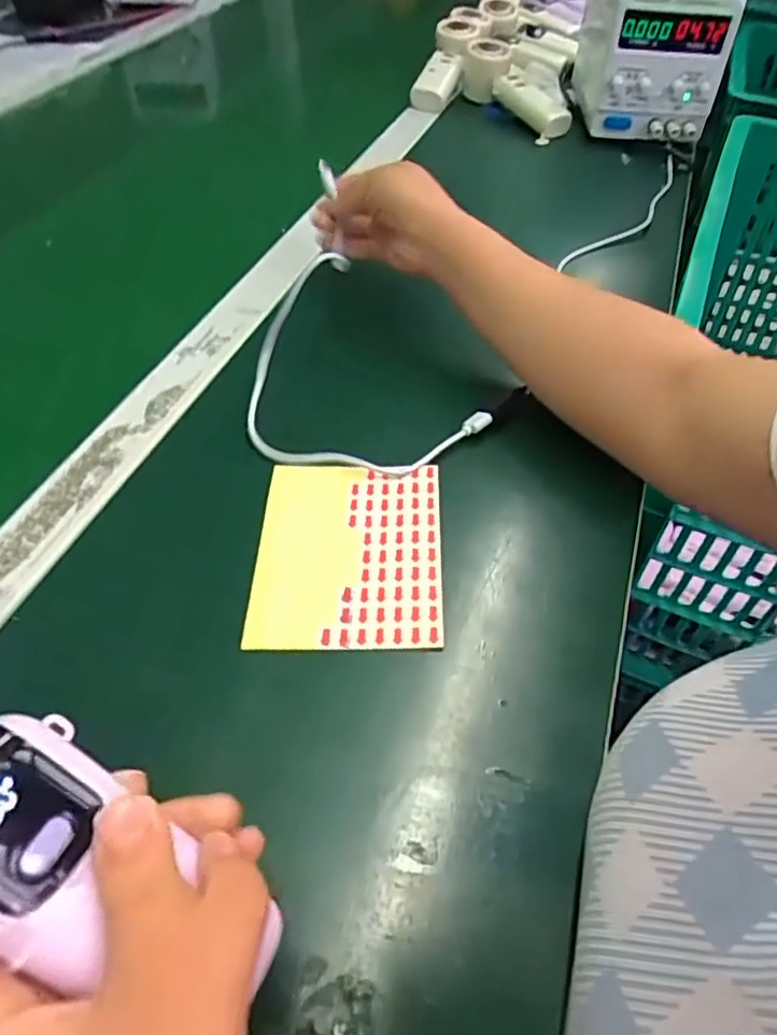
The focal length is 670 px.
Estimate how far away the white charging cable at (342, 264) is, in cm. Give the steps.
Endpoints: (320, 161), (492, 423)
Real size ≈ 20.8 cm
Size in pixels = sqrt((492 - 320)^2 + (423 - 161)^2) = 313 px
Depth = focal length * real size / size in pixels = 670 * 20.8 / 313 = 44.5 cm
